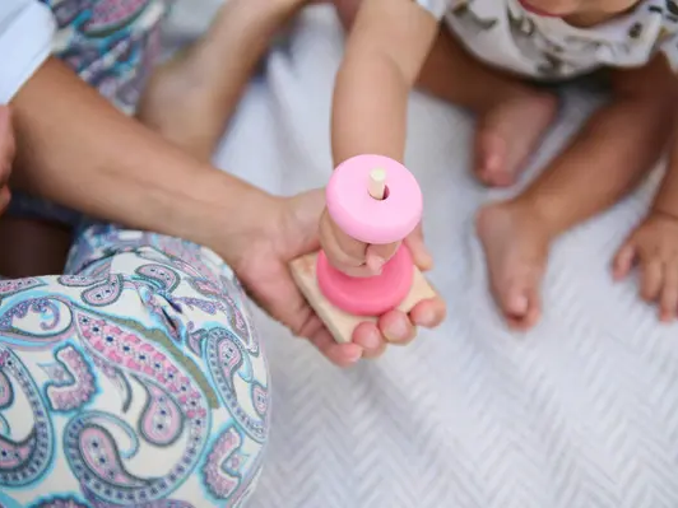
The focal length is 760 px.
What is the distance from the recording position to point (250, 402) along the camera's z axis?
1.51ft

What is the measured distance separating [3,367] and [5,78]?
241 mm

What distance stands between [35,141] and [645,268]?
1.68 feet

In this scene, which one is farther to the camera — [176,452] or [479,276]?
[479,276]

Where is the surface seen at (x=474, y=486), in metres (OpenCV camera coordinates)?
(0.10, 0.17, 0.56)

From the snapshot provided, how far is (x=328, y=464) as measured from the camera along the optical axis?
1.87ft

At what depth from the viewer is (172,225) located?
586 mm

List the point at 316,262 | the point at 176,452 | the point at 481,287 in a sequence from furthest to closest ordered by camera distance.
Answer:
the point at 481,287 → the point at 316,262 → the point at 176,452

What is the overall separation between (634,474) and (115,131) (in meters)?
0.47

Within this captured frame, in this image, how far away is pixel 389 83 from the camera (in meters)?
0.60

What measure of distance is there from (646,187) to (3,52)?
1.85 feet

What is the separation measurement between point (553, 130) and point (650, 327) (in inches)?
8.9

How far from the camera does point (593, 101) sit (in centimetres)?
76

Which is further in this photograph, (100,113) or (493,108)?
(493,108)

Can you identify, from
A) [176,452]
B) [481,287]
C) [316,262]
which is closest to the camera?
[176,452]

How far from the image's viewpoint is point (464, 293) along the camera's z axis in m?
0.65

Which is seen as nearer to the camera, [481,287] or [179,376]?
[179,376]

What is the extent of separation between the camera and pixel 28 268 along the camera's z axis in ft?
2.02

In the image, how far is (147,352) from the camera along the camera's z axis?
0.43 meters

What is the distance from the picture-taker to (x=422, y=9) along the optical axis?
620 millimetres

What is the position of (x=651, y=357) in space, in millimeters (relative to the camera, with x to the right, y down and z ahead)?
(256, 85, 614)

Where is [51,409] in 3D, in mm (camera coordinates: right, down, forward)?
(-153, 83, 407)

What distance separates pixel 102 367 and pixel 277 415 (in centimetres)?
20
